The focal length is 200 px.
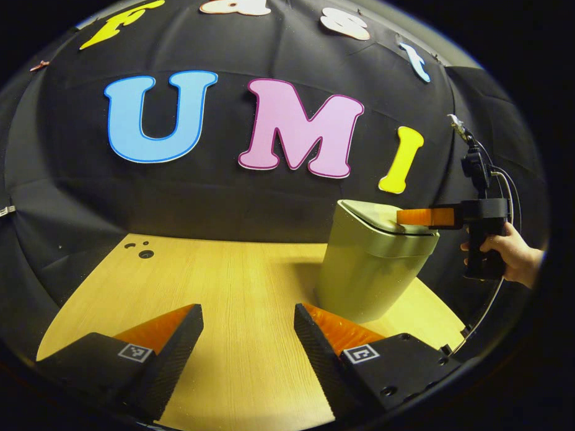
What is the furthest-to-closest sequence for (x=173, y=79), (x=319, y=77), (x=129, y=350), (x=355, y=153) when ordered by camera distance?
(x=355, y=153)
(x=319, y=77)
(x=173, y=79)
(x=129, y=350)

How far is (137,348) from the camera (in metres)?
0.052

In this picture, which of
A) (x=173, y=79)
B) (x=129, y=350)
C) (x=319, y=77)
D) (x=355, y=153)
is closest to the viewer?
(x=129, y=350)

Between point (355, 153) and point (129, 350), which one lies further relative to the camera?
point (355, 153)

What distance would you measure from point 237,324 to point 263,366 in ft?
0.426

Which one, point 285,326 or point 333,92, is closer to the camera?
point 285,326

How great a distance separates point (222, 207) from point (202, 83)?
0.414 metres

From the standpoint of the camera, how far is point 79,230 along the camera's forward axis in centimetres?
42.2

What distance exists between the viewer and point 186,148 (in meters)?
0.437

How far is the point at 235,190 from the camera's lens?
0.555m

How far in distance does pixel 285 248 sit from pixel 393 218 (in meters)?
0.445

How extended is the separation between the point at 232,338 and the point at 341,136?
2.112ft

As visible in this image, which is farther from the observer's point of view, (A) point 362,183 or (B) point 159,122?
(A) point 362,183

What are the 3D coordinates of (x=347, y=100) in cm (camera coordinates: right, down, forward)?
(20.0, -38.1, 47.7)

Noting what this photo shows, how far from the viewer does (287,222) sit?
2.175 ft

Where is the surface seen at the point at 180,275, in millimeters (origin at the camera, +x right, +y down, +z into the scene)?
(-287, 190, 464)

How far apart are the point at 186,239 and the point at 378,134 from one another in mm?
789

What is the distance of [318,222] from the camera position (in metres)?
0.686

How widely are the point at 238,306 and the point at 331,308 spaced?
0.217 metres

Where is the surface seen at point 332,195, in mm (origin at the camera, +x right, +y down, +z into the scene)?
(148, -71, 634)

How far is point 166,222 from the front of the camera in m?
0.569

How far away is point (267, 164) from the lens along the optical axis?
0.527m

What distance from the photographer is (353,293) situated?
0.354 metres
